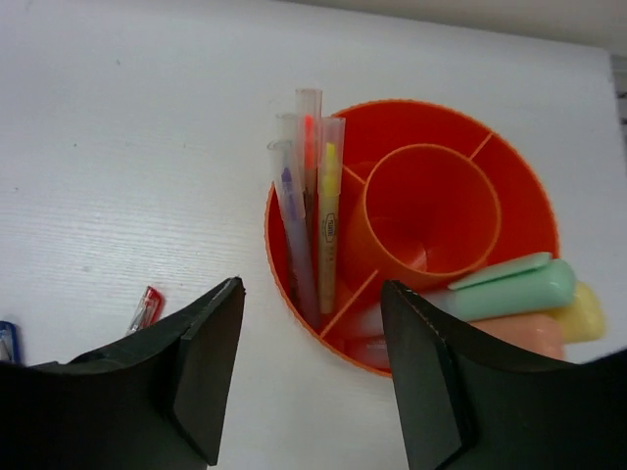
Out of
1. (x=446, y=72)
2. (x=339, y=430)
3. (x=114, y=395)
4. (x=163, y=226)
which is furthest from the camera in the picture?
(x=446, y=72)

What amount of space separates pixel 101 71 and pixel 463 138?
29.0cm

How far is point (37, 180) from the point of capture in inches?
11.20

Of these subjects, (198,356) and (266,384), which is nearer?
(198,356)

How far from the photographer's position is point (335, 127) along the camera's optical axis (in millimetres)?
168

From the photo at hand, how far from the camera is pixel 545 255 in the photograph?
15.1 cm

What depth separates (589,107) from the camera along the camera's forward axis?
0.338m

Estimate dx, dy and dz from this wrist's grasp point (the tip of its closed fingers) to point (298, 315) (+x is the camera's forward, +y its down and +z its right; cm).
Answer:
(3.2, 1.8, -0.6)

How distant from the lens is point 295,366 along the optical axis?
0.256 meters

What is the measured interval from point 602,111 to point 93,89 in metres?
0.437

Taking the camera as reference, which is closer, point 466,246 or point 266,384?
point 466,246

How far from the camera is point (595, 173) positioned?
317mm

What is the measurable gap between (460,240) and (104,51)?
1.058ft

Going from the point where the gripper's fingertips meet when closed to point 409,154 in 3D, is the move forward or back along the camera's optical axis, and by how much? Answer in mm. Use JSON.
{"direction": "forward", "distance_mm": 31}

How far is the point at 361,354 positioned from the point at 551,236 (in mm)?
111

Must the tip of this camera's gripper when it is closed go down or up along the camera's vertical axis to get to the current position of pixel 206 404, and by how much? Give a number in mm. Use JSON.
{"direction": "down", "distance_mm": 24}

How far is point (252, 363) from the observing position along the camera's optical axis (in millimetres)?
254

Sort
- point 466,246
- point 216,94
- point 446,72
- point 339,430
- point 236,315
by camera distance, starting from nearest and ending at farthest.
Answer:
point 236,315, point 466,246, point 339,430, point 216,94, point 446,72

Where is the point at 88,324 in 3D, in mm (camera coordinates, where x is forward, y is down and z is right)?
(255, 61, -148)

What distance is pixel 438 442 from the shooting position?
0.261 ft

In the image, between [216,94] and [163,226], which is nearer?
[163,226]

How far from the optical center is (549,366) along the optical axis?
6.4 centimetres

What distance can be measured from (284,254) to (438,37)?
277 mm

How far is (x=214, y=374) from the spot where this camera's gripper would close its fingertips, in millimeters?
53

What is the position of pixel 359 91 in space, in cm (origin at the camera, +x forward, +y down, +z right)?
(32.7, -12.0, 4.1)

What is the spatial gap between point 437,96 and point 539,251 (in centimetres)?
18.7

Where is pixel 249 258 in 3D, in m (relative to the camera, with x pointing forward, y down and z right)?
(0.276, 0.018, -0.043)
